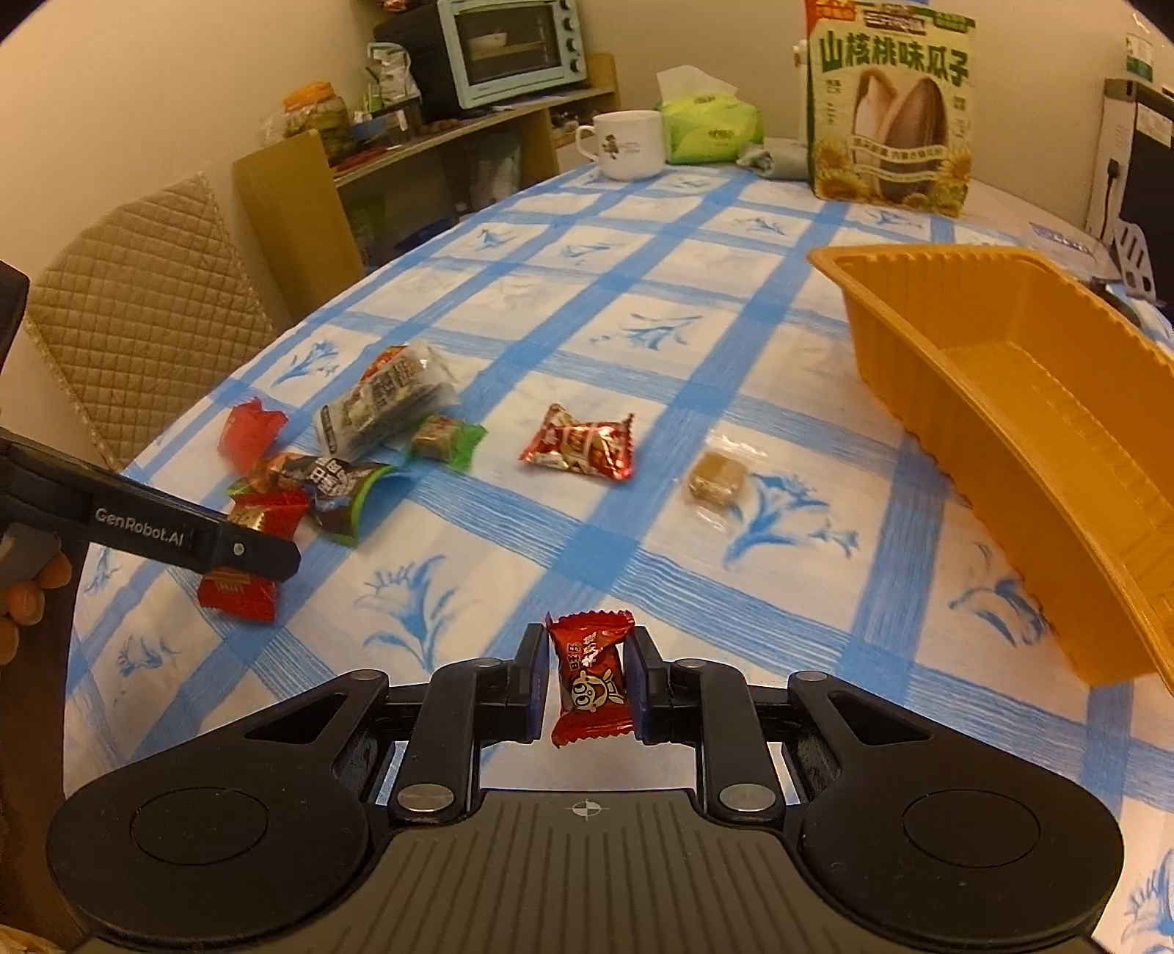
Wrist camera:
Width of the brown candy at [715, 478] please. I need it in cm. 2.4
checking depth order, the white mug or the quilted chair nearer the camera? white mug
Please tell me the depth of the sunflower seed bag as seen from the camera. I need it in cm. 38.7
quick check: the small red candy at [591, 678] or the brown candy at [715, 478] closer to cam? small red candy
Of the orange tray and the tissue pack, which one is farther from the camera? tissue pack
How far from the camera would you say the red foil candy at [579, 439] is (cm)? 25.2
